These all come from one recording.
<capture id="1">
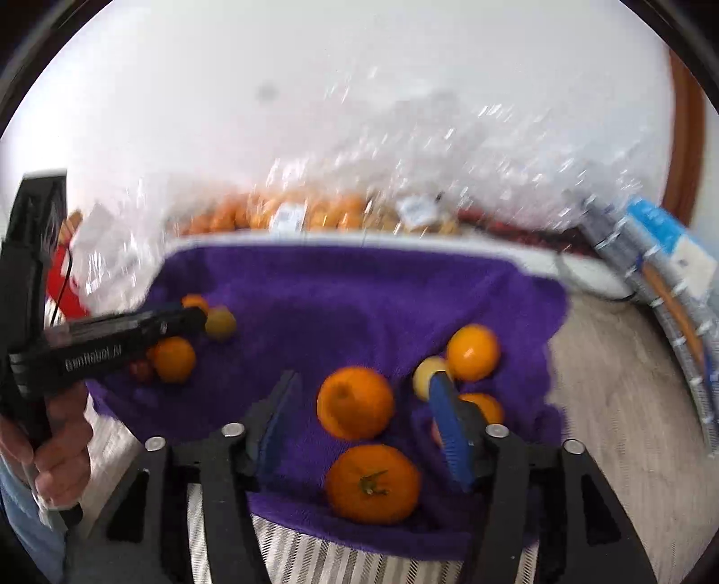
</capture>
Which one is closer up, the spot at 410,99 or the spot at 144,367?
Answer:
The spot at 144,367
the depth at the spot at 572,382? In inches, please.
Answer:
6.0in
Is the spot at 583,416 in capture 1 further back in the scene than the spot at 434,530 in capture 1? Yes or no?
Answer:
Yes
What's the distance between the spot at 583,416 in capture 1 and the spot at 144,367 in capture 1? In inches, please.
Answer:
13.3in
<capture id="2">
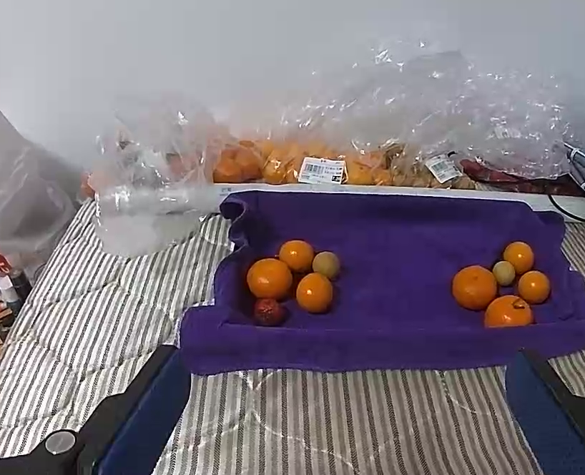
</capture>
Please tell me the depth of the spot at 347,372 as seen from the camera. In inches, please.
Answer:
13.2in
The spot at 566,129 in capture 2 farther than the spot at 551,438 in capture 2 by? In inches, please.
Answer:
19.1in
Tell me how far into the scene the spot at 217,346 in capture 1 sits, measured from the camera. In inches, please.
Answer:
8.1in
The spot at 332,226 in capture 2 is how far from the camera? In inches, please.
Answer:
19.1in
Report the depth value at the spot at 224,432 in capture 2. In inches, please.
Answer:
11.6in
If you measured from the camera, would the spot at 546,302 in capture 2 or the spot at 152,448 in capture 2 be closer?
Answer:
The spot at 152,448 in capture 2
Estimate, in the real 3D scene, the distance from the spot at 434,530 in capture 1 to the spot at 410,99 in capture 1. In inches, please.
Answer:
16.5in
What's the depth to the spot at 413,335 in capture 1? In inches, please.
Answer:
7.5in
